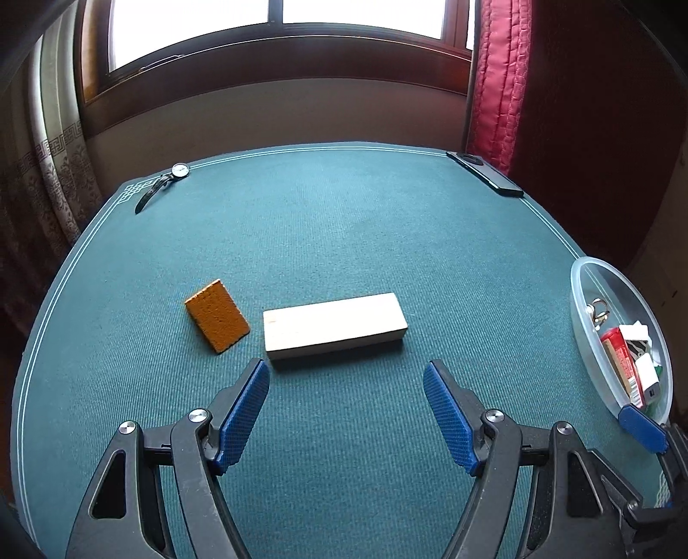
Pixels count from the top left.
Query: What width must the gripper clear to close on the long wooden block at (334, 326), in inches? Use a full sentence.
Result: To fit around the long wooden block at (334, 326), the fingers should spread 1.3 in.
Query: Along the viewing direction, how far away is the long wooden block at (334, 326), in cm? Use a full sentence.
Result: Along the camera's viewing axis, the long wooden block at (334, 326) is 16.3 cm out.
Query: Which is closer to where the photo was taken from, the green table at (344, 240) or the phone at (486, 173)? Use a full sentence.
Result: Between the phone at (486, 173) and the green table at (344, 240), the nearer to the camera turns out to be the green table.
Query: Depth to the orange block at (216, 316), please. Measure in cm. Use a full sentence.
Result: The z-distance from the camera to the orange block at (216, 316) is 16.0 cm.
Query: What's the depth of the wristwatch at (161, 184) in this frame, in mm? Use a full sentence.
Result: Along the camera's viewing axis, the wristwatch at (161, 184) is 300 mm out.
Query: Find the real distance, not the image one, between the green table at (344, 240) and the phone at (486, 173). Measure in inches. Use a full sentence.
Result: The actual distance between the green table at (344, 240) and the phone at (486, 173) is close to 13.2 in.
